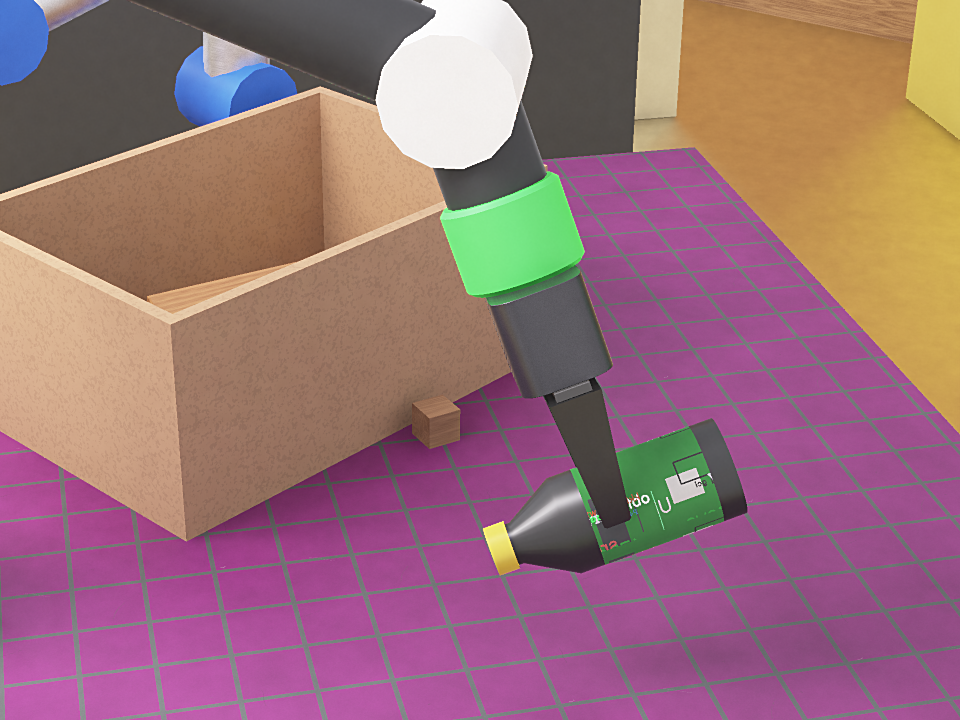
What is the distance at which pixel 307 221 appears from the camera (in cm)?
165.1

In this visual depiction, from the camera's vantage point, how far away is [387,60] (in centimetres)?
102.9

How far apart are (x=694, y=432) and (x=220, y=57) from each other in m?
0.68

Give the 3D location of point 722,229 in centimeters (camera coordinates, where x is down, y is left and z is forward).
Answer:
(-12.5, -23.1, 178.1)

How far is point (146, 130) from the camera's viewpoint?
6.751ft

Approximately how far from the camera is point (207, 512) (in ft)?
4.29

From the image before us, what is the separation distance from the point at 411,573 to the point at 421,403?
0.19 meters

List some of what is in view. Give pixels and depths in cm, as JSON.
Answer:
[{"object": "block", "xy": [436, 421], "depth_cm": 140.8}]

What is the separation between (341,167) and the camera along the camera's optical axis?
162.4cm

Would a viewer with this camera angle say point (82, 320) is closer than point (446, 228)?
No

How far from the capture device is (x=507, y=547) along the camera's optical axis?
1108 mm

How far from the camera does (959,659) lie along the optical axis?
1193 millimetres

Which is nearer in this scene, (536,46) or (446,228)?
(446,228)

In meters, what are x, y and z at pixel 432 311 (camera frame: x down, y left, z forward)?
(-0.037, 0.036, 1.422)

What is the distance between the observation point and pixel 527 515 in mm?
1109

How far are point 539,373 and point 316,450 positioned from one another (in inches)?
14.50

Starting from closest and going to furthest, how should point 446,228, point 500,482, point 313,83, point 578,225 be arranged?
point 446,228
point 500,482
point 578,225
point 313,83

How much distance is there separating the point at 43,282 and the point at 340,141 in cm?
37.9
